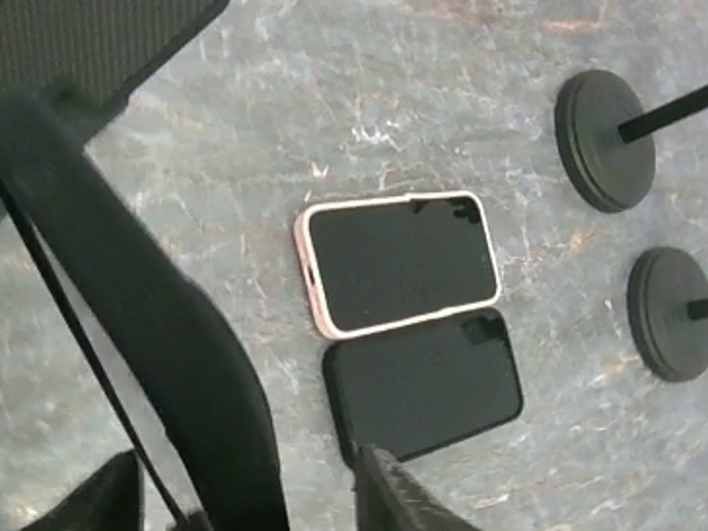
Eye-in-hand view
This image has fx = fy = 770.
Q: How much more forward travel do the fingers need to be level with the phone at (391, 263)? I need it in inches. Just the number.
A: 10.0
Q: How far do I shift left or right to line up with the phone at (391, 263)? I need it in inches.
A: right 3.2
